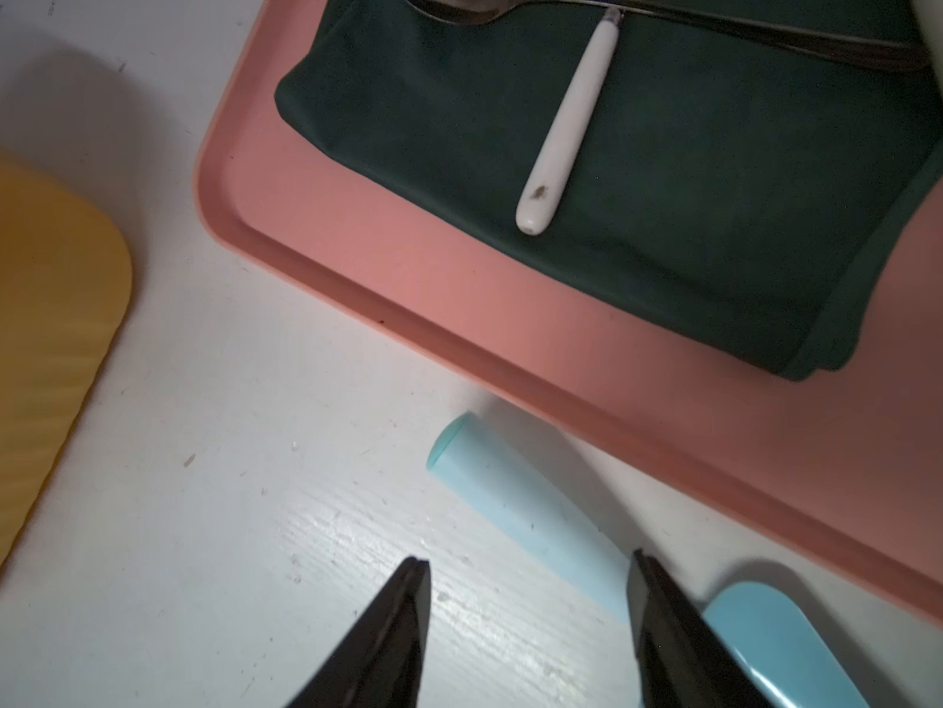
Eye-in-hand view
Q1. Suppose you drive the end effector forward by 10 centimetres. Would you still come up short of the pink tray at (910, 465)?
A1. no

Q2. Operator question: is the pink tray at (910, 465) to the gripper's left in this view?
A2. no

